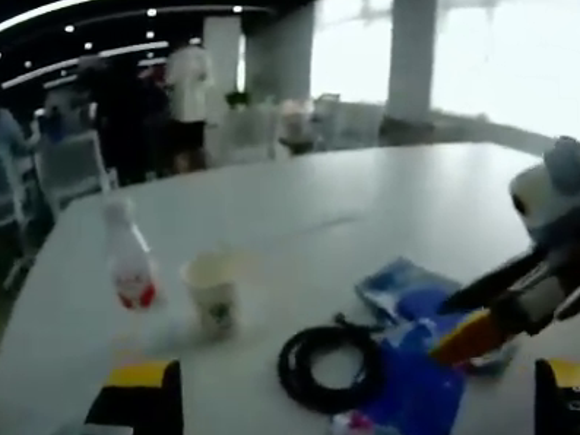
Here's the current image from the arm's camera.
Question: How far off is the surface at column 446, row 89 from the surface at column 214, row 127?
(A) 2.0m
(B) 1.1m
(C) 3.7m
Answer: A

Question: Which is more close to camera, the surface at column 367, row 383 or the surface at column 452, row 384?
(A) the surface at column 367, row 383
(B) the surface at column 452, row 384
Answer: B

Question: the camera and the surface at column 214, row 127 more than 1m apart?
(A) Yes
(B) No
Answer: A

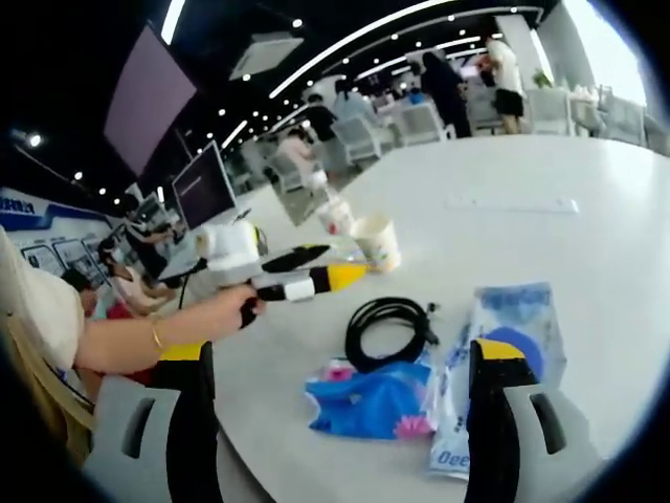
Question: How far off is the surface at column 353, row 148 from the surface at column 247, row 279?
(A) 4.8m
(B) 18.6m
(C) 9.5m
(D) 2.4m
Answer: D

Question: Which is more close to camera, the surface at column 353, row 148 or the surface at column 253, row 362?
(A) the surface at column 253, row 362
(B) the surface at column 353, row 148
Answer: A

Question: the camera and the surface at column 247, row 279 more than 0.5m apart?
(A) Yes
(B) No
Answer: B

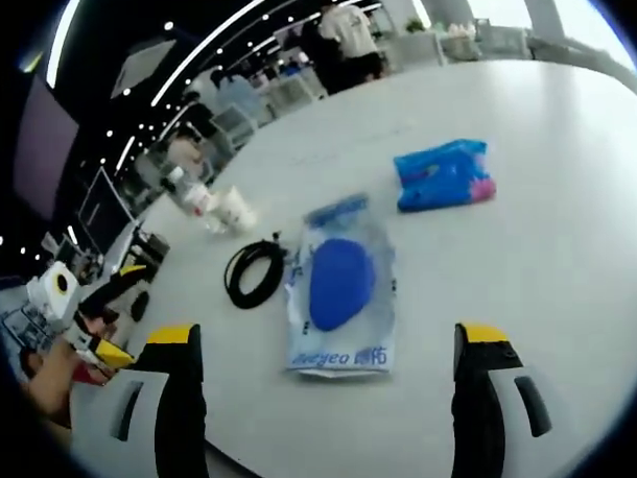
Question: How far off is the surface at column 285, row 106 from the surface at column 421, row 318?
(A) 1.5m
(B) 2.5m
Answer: B

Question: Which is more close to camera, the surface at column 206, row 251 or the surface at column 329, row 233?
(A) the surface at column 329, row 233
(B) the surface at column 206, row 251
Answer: A

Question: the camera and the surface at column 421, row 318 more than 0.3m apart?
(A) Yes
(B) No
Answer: B

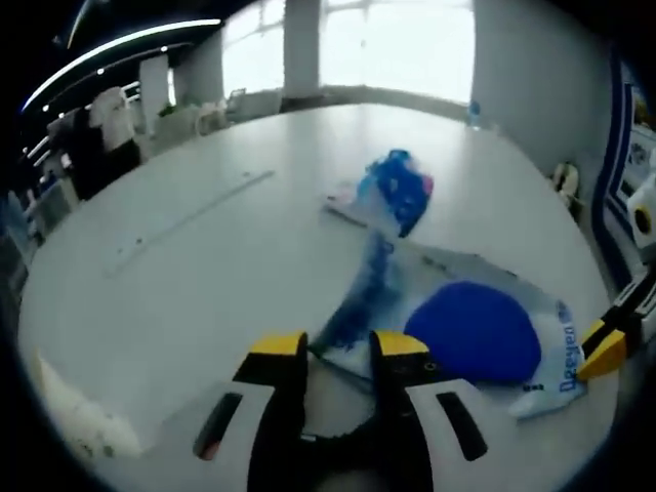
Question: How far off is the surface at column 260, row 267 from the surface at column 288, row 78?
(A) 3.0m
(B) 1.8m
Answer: A

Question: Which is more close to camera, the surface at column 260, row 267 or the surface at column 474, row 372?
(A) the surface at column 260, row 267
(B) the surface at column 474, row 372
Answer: B

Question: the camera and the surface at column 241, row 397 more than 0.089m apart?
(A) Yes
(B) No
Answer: B

